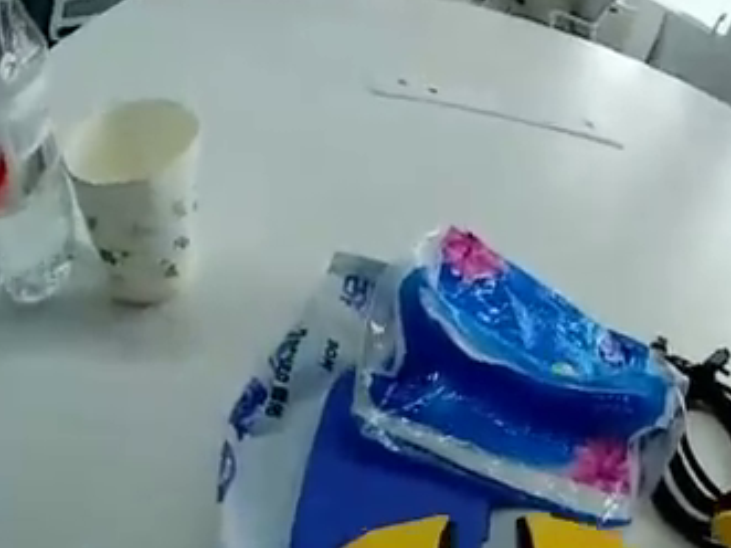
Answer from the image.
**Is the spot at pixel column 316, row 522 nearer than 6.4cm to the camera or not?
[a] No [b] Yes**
a

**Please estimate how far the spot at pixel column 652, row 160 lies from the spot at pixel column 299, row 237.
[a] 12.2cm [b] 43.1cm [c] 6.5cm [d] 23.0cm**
b

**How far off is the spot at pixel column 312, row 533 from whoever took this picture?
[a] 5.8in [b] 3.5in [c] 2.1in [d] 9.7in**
a

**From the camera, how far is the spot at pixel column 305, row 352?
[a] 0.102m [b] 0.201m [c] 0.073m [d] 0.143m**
b

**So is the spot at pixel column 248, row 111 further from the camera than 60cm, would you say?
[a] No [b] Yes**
a

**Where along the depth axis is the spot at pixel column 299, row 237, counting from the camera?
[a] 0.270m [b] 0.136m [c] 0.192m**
a

